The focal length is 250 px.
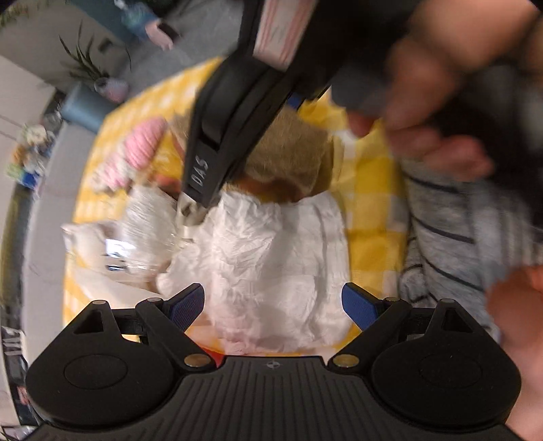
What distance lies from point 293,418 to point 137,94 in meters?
1.657

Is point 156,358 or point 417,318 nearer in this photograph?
point 156,358

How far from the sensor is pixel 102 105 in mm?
1115

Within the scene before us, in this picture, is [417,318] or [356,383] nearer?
[356,383]

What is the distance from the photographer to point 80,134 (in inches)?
45.93

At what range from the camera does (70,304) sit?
1.001ft

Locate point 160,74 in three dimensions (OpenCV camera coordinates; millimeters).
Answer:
(-641, -863, 1157)

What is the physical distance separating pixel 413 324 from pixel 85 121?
1.657 m

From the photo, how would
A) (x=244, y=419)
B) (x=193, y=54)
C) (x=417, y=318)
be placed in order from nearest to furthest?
(x=244, y=419), (x=417, y=318), (x=193, y=54)

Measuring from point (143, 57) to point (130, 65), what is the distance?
199 mm

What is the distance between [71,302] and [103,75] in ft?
5.629

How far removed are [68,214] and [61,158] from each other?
34.1cm

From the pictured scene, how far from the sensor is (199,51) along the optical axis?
3.379ft

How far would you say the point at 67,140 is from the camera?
1.095 meters

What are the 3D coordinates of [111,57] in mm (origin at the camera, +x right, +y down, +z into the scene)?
(-1341, -1401, 1431)

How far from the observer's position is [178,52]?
3.795 feet

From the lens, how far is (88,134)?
121.8cm

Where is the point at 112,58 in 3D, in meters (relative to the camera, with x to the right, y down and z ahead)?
(-1.335, -1.398, 1.448)

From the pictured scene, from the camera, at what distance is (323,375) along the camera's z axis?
55mm

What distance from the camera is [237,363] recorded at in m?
0.058

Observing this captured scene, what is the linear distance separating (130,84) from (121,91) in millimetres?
137

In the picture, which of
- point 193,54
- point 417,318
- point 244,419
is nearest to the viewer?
point 244,419
